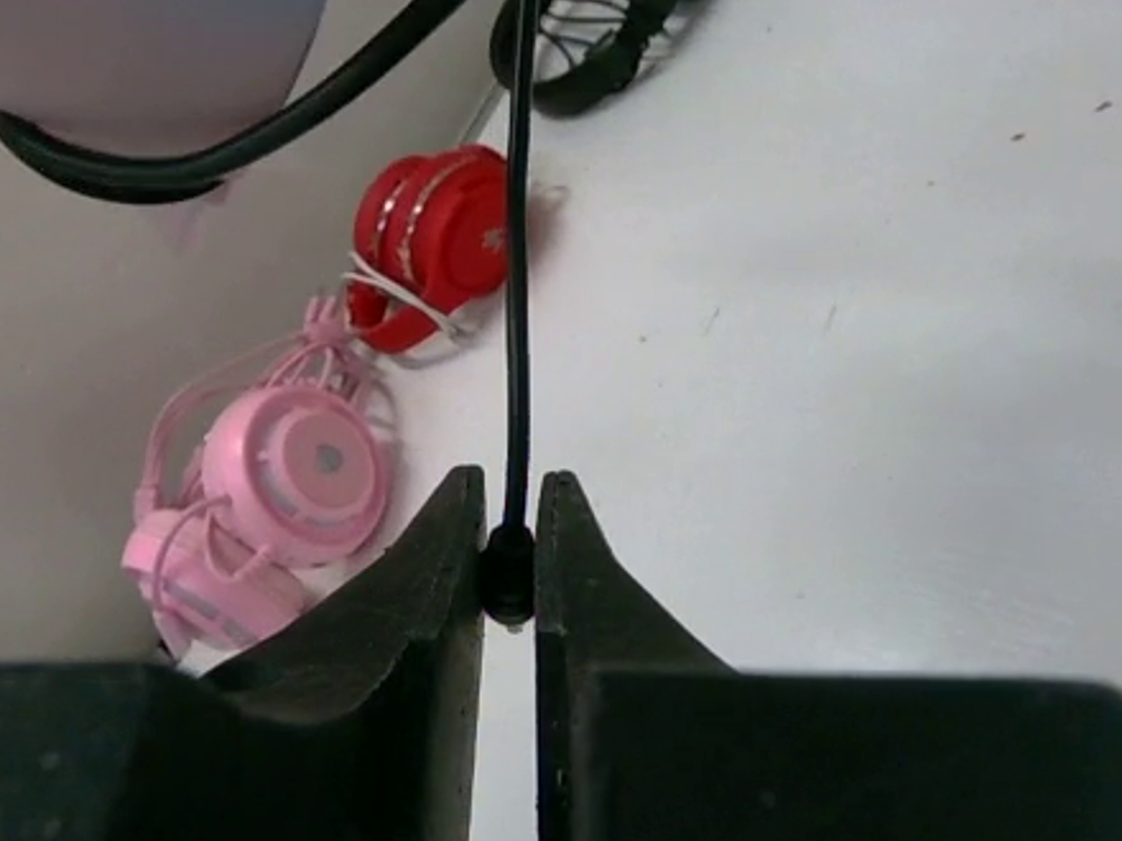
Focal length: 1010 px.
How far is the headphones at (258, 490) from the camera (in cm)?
52.8
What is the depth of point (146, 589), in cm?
53.2
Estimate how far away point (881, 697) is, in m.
0.03
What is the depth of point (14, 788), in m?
0.03
